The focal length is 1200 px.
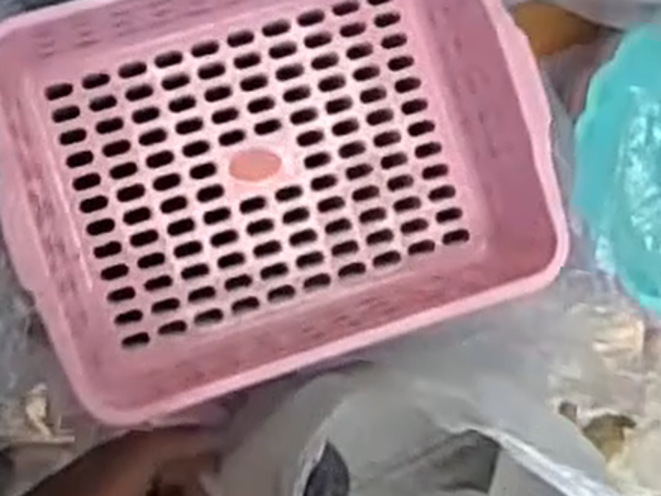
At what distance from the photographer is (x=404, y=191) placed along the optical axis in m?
0.78

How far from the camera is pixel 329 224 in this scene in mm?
767

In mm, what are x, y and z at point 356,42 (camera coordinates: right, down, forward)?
(16, -134, 770)

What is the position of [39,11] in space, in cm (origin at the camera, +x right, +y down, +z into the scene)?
(-16.8, -13.7, 67.4)

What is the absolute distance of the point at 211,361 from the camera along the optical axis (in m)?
0.75

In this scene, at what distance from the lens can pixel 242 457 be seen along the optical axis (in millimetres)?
978

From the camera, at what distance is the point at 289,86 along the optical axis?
0.76m

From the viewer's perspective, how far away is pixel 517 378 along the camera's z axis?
0.94 meters

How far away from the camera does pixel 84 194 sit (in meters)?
0.74

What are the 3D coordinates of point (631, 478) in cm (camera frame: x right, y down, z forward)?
(34.0, 25.9, 140.8)

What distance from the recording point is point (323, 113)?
0.77m

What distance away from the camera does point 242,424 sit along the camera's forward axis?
988 mm

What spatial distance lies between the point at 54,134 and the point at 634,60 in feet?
1.29
